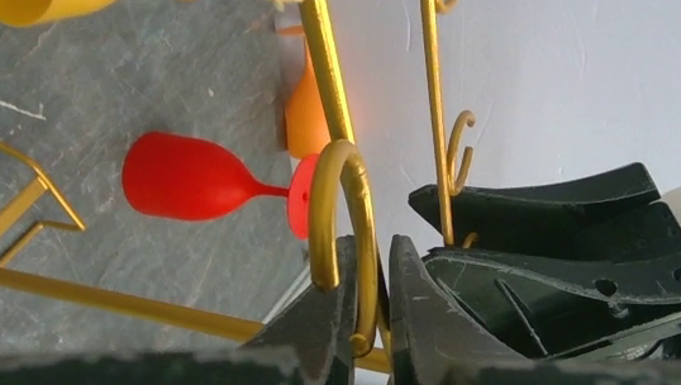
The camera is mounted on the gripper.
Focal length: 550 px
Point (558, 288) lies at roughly 231 millimeters from the camera.
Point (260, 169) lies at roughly 714 millimeters from the camera.
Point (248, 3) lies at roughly 638 millimeters from the camera.
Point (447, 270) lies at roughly 228 millimeters from the camera.
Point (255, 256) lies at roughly 730 millimeters from the camera.
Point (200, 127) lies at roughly 593 millimeters from the camera.
